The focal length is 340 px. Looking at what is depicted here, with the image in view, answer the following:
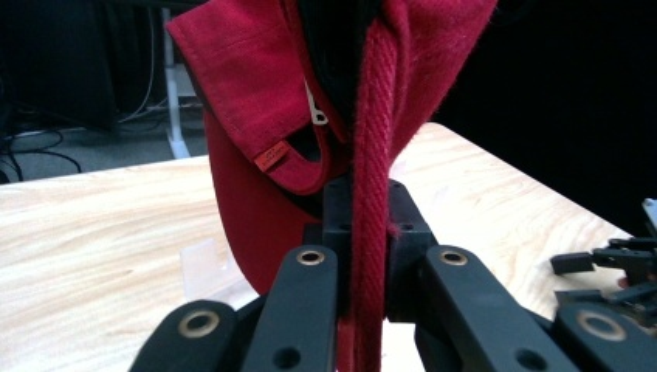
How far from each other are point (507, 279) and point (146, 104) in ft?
6.163

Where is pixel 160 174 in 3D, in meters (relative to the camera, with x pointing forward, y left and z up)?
(0.428, 0.218, 0.017)

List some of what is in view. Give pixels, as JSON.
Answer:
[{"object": "small orange tag", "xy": [271, 157]}]

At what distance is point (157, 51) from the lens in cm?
164.0

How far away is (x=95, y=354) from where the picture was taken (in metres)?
0.244

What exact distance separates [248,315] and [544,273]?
440 millimetres

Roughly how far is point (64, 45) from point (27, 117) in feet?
1.745

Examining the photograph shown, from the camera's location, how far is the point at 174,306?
0.938 feet

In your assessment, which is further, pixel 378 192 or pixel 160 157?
pixel 160 157

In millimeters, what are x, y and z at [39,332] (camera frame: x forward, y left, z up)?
(249, 218, -108)

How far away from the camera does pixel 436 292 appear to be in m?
0.066

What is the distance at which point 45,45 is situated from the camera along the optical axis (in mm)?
1312

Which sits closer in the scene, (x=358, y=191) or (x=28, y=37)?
(x=358, y=191)

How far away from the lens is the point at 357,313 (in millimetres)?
75

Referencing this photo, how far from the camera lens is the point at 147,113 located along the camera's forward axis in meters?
1.774

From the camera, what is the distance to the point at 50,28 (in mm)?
1267

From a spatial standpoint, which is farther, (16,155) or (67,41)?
(16,155)

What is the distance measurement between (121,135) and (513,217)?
1768 millimetres
